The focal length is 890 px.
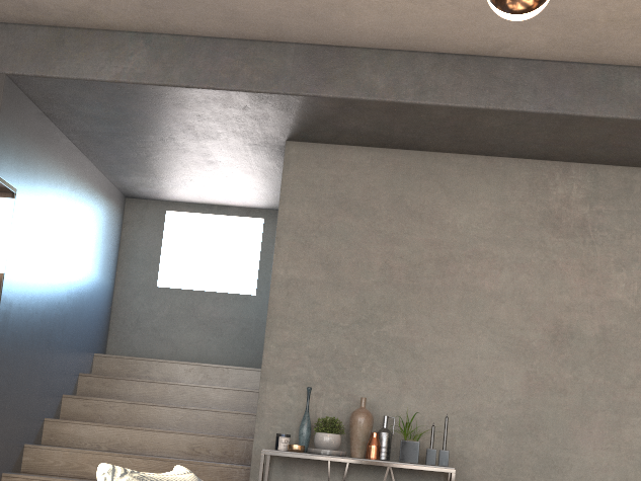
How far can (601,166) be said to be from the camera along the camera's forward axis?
5.58 metres

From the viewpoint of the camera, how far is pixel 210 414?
6178 mm

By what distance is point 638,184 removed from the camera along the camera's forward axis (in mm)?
5539

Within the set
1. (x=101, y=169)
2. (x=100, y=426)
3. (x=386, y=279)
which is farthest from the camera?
(x=101, y=169)

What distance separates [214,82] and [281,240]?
1.07 meters

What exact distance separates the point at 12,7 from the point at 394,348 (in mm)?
2870

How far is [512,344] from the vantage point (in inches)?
211

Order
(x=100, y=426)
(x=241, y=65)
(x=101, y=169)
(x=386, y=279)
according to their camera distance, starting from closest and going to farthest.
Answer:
1. (x=241, y=65)
2. (x=386, y=279)
3. (x=100, y=426)
4. (x=101, y=169)

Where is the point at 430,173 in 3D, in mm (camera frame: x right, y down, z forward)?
(688, -410, 5642)

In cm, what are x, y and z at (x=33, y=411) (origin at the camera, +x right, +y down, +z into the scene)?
(-187, 112, 578)

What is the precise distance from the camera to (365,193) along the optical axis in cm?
564

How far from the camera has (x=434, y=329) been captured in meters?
5.41

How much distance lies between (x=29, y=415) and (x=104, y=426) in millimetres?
492

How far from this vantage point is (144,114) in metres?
5.58

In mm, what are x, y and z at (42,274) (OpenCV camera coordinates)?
(-1797, 226, 5810)

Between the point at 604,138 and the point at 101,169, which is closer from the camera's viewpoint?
the point at 604,138

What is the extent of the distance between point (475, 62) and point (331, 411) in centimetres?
216

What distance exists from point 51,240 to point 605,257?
354cm

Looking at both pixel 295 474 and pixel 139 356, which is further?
pixel 139 356

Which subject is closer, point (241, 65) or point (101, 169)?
point (241, 65)

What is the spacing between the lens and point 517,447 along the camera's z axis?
5.20 meters

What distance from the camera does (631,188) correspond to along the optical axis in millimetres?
5535

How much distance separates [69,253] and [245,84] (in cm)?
204
